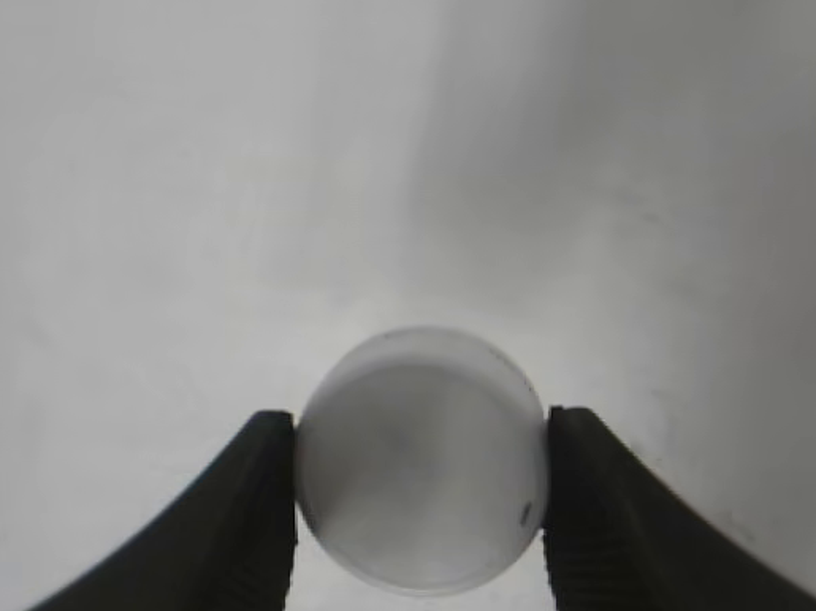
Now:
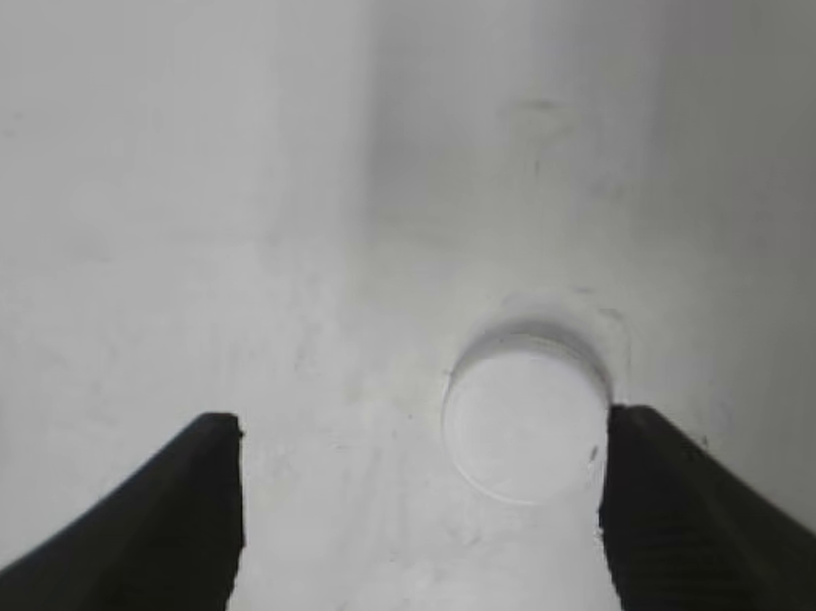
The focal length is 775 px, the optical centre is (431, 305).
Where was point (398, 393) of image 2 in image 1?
hidden
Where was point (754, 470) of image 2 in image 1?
[764, 550]
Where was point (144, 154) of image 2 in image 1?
[207, 186]
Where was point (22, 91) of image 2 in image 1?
[91, 110]
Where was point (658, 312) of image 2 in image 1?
[690, 392]
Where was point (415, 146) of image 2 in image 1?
[477, 209]
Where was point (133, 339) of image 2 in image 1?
[169, 364]
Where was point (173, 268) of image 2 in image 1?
[219, 299]
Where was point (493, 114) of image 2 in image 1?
[556, 189]
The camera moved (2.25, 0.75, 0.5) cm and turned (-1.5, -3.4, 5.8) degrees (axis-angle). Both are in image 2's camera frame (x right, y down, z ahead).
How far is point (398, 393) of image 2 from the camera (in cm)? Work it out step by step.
Same point in image 1: hidden, so can't triangulate
Depth by eye ≈ 19.5 cm
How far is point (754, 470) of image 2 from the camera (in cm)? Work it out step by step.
Same point in image 1: (764, 550)
Lens distortion: small
Without the rotation = (764, 550) rotated by (1.5, 3.4, -5.8) degrees = (840, 497)
Parallax in x = 840 - 754 = 86 px
Pixels from centre = 840 - 431 = 409 px
Depth = (focal length * move right - pixels from centre * move ahead) / parallax = (775 * 2.25 - 409 * 0.5) / 86 = (1743.75 - 204.5) / 86 = 1539.25 / 86 = 17.9 cm
